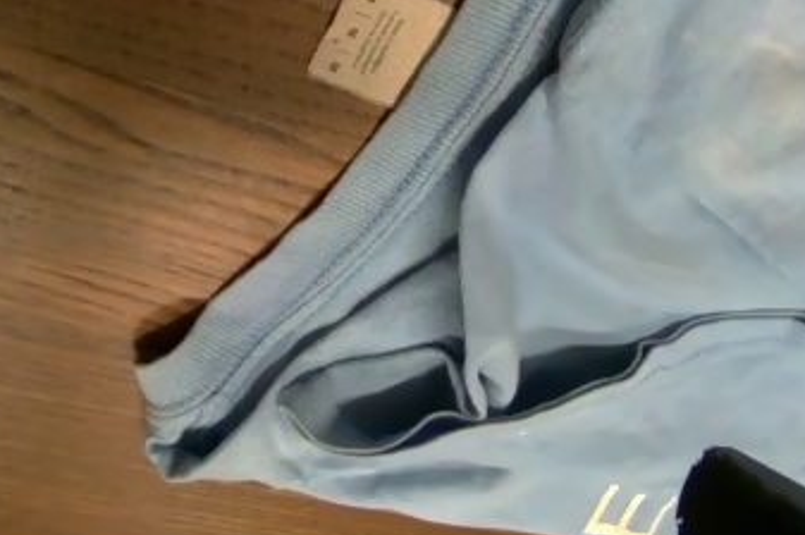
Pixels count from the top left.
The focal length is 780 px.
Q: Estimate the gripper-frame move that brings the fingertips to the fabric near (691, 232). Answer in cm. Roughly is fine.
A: right by 10cm, down by 2cm and forward by 10cm
